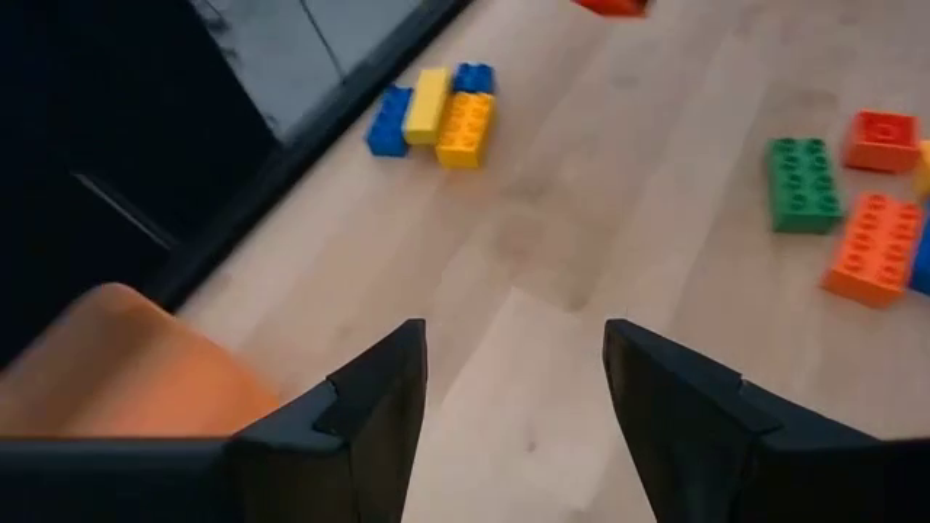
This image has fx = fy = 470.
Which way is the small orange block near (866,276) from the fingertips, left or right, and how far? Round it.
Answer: Right: 20cm.
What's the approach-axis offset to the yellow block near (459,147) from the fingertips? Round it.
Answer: 27cm.
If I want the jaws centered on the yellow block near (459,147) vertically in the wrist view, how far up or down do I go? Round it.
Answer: Up: 2cm.
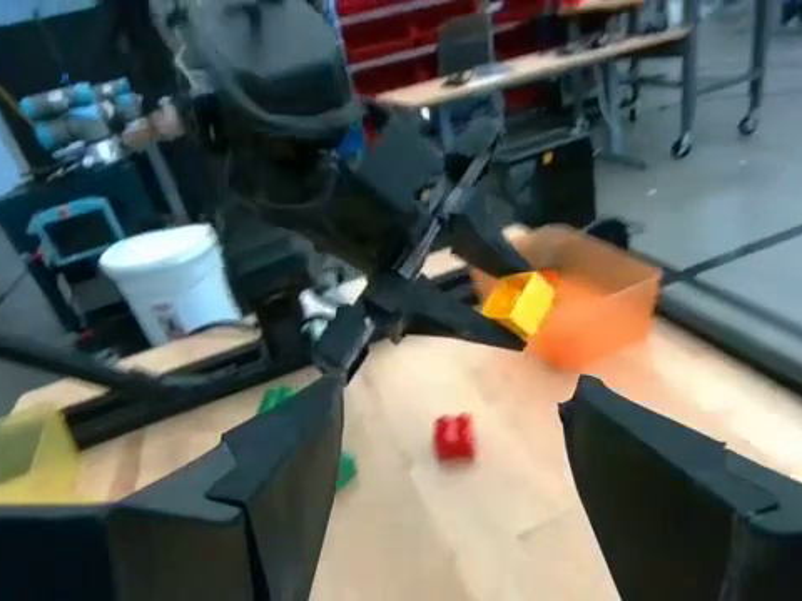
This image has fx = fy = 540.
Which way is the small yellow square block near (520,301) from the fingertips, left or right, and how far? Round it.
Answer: Right: 5cm.
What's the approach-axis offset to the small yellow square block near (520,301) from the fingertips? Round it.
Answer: 18cm.
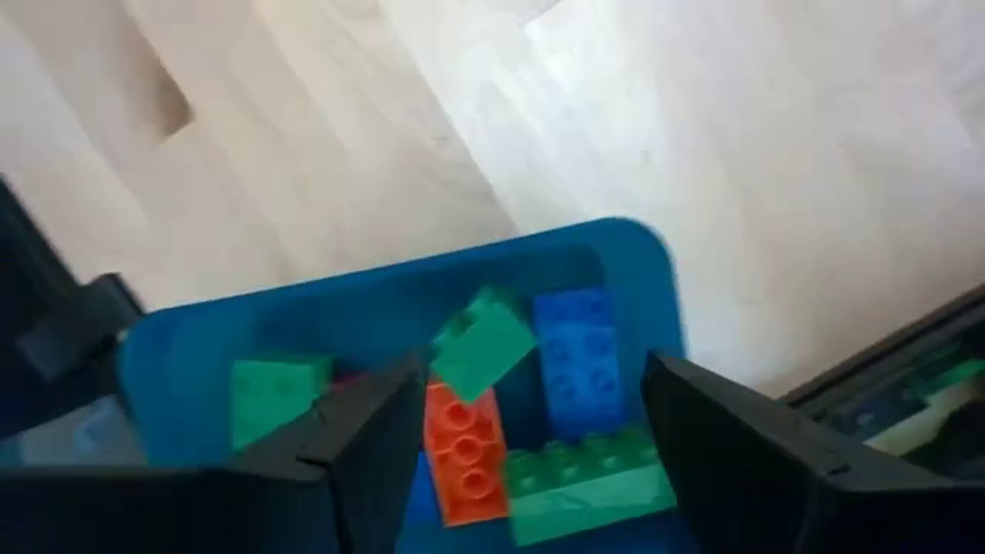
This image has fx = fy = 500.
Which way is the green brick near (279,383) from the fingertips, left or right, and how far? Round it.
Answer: Left: 9cm.
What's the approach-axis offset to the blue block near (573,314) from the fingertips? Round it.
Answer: 9cm.
